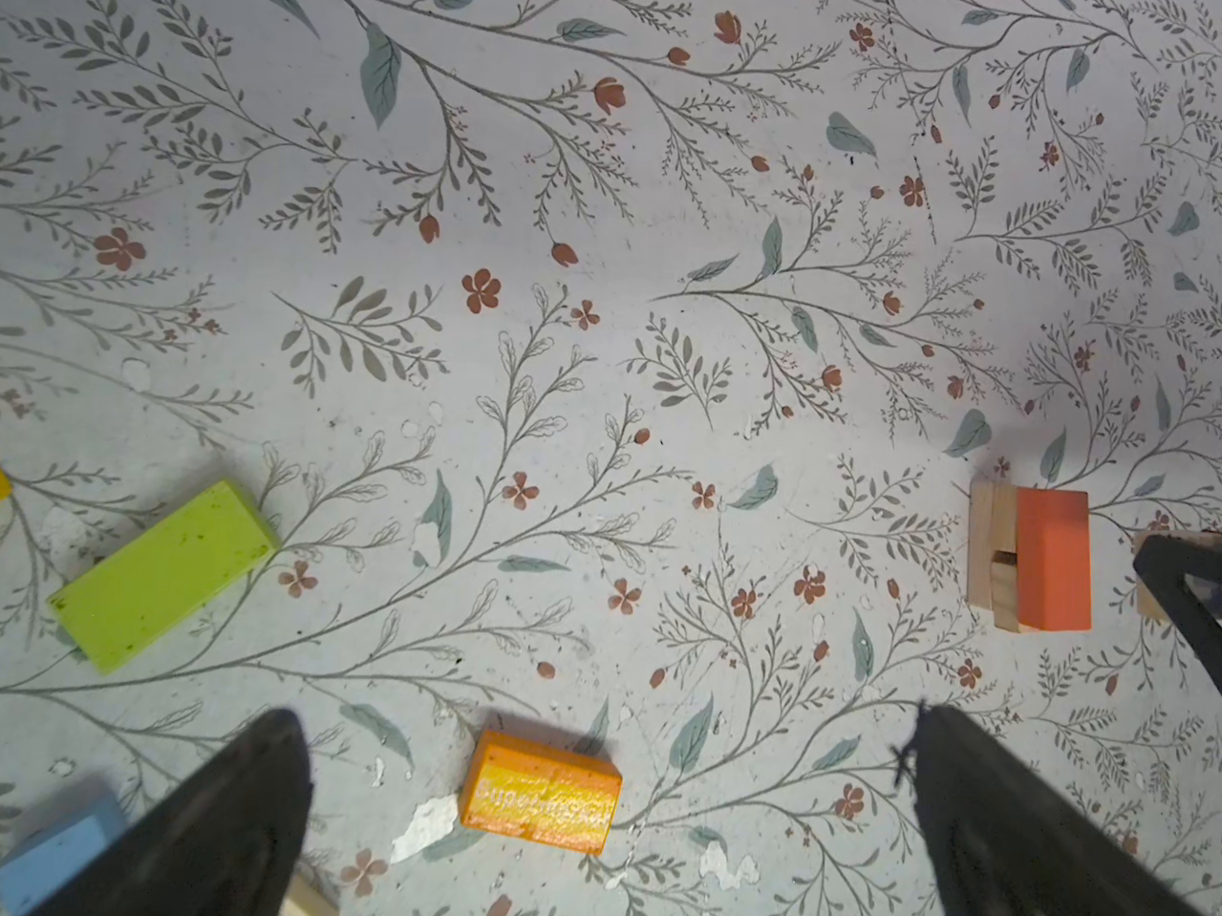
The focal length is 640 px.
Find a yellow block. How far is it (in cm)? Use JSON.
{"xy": [542, 793], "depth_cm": 24.6}
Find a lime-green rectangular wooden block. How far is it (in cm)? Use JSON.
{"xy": [204, 545], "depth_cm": 21.9}
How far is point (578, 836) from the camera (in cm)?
24.9
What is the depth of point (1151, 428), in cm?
38.8
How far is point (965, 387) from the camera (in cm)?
34.6
